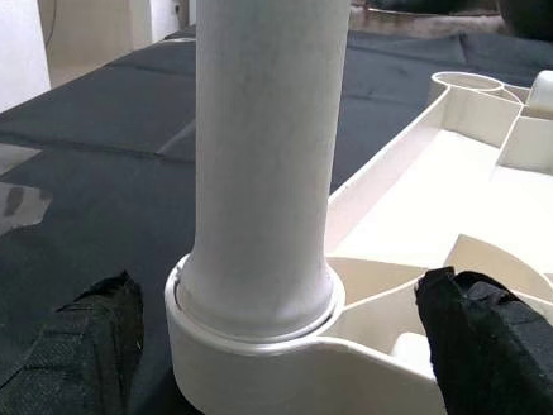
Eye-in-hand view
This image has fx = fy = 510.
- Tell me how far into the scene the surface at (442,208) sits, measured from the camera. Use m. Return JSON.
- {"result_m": 0.302}
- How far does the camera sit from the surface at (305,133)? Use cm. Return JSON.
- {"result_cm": 11.7}
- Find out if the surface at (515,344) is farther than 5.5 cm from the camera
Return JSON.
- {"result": true}
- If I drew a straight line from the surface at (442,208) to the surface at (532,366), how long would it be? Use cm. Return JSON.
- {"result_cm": 24.0}
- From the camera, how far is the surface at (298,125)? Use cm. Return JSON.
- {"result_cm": 11.5}
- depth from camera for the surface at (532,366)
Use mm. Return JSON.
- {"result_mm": 71}
